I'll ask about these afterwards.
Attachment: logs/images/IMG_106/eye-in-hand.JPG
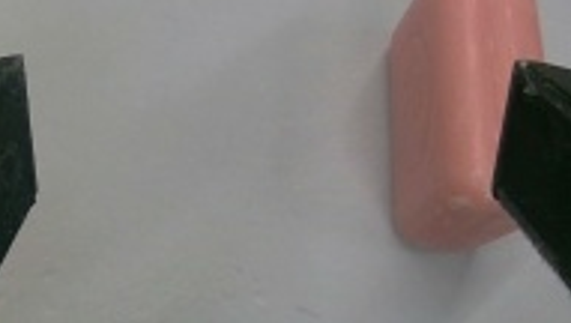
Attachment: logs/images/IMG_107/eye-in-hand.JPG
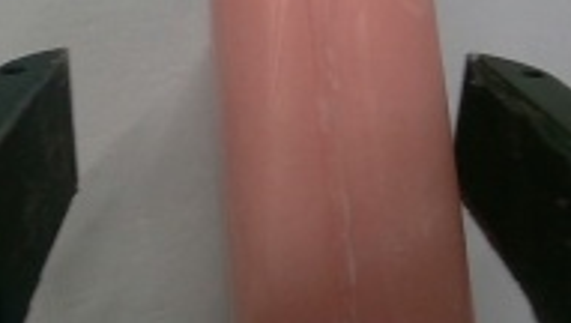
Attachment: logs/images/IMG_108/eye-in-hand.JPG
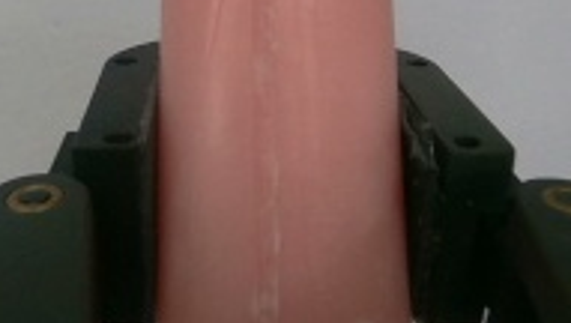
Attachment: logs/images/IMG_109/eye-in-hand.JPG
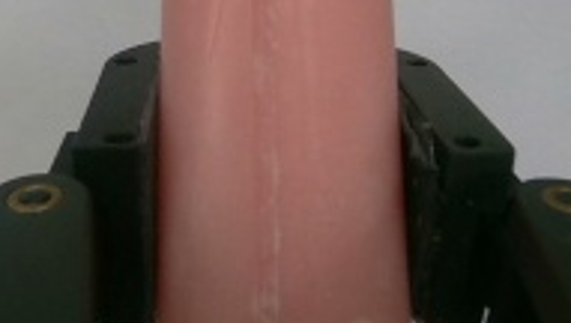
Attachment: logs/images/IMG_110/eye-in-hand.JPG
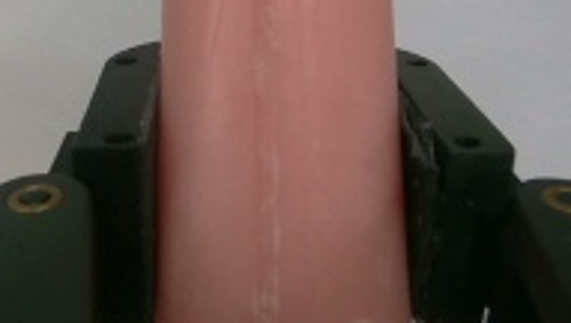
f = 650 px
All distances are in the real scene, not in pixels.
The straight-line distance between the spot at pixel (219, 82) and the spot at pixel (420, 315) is 1.6 inches.
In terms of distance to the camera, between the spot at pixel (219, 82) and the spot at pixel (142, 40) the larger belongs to the spot at pixel (142, 40).
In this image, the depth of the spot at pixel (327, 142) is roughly 3.1 inches.
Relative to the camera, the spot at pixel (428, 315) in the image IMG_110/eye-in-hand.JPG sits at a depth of 3.4 inches.
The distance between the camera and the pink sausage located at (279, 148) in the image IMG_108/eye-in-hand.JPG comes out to 3.1 inches.
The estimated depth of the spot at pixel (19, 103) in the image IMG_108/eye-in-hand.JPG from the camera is 5.9 inches.
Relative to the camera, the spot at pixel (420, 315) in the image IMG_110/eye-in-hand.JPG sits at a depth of 3.4 inches.
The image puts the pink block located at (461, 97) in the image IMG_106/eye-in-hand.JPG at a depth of 6.6 inches.
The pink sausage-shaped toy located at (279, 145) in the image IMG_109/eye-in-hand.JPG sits 3.1 inches from the camera.
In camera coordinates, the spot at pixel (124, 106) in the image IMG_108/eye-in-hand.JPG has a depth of 3.4 inches.
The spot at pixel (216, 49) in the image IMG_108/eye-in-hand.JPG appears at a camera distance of 3.1 inches.
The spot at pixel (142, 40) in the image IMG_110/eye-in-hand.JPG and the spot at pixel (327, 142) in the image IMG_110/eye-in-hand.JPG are 5.0 inches apart.
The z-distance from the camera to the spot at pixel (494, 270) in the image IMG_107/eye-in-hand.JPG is 5.2 inches.
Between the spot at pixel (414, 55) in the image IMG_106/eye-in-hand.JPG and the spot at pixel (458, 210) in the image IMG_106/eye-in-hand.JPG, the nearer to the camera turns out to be the spot at pixel (458, 210) in the image IMG_106/eye-in-hand.JPG.
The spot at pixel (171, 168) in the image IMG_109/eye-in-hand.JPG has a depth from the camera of 3.3 inches.
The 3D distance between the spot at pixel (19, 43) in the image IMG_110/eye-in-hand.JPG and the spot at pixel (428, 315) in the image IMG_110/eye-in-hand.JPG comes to 6.0 inches.
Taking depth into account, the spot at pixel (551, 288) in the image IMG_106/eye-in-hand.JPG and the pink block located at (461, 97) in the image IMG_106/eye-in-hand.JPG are 3.1 inches apart.
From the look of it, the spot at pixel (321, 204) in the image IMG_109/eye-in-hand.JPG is 3.1 inches from the camera.
